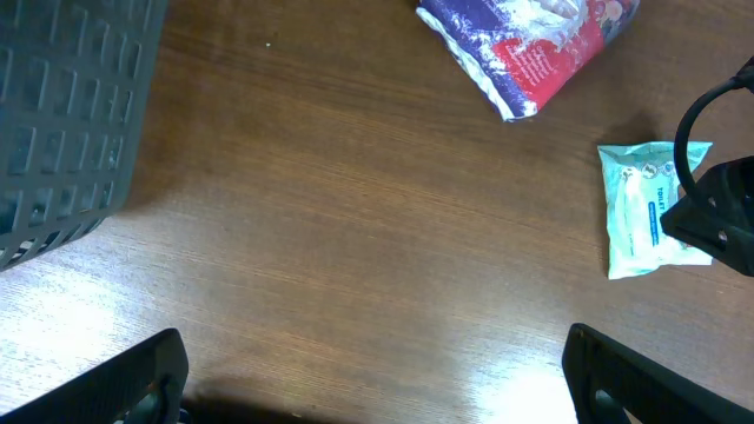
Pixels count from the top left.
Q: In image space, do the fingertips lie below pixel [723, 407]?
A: No.
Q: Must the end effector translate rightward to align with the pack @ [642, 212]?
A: Yes
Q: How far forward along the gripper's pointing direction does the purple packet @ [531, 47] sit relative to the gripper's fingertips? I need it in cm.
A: 24.3cm along the approach axis.
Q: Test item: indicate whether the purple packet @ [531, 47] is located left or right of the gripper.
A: Should be right.
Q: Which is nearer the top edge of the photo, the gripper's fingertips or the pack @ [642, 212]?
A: The pack @ [642, 212] is nearer the top of the photo than the gripper's fingertips.
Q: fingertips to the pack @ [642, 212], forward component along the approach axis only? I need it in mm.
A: It's 230mm.
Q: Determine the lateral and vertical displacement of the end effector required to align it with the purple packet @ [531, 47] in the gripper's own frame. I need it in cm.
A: Go 11.6cm to the right and 5.8cm up.
